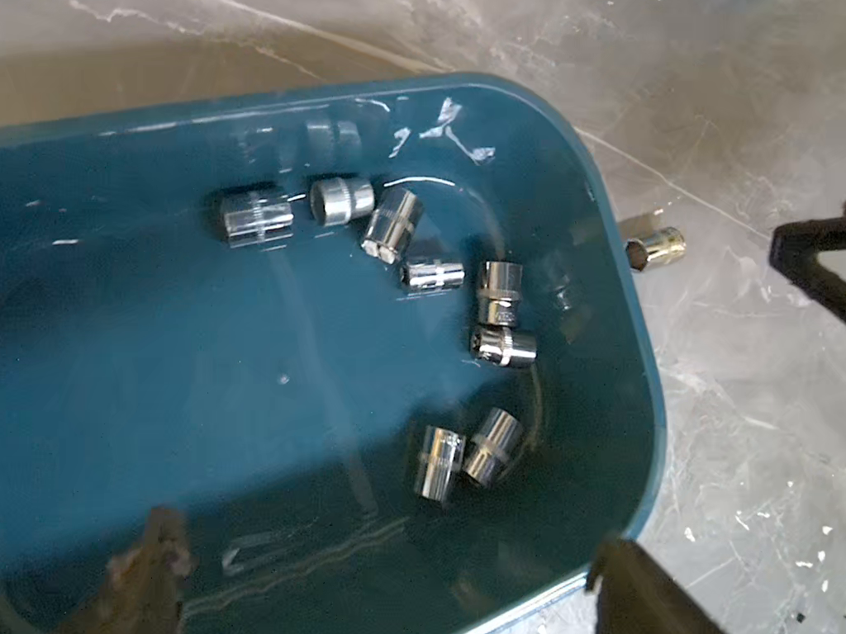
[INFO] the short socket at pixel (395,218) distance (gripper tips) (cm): 17.0
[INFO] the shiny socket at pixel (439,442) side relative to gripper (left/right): right
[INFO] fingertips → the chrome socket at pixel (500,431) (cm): 15.9
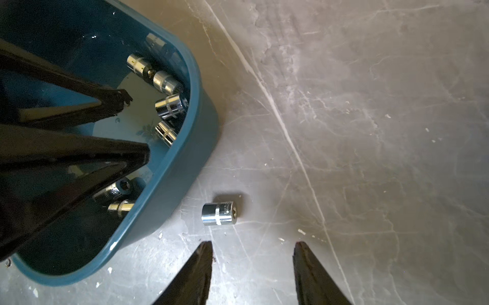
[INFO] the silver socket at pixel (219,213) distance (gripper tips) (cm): 5.1
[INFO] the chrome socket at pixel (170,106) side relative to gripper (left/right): left
